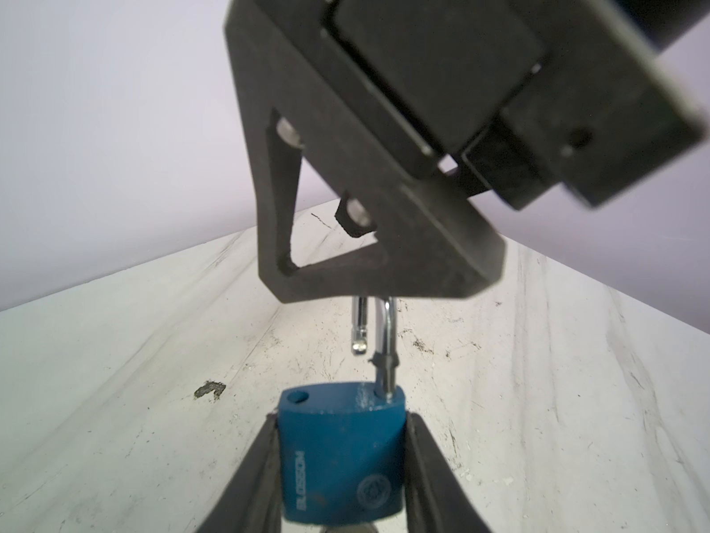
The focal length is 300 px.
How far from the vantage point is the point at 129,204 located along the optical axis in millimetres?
446

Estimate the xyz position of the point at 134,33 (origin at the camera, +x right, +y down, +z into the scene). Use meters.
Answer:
(-0.279, -0.275, 0.366)

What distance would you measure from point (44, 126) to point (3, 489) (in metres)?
0.36

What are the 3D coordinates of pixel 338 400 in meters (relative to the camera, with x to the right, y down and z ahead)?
(-0.005, 0.037, 0.090)

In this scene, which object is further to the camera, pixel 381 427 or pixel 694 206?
pixel 694 206

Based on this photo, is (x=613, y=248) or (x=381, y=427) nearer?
(x=381, y=427)

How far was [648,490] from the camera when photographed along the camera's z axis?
0.934 feet

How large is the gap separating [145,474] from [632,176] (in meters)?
0.36

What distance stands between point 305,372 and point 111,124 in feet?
1.32

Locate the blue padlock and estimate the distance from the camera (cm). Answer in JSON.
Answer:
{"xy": [341, 466], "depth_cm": 8.5}

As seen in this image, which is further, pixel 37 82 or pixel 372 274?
pixel 37 82

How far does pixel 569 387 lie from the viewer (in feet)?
1.19

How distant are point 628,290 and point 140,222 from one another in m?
0.83

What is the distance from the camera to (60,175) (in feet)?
1.25

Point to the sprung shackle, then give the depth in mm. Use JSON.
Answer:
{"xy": [387, 332], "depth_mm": 94}

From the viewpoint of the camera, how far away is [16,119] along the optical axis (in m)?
0.33

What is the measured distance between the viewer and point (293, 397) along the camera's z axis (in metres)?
0.09

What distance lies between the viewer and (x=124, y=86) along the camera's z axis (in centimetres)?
38.1

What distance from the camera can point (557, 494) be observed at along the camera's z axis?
0.908ft
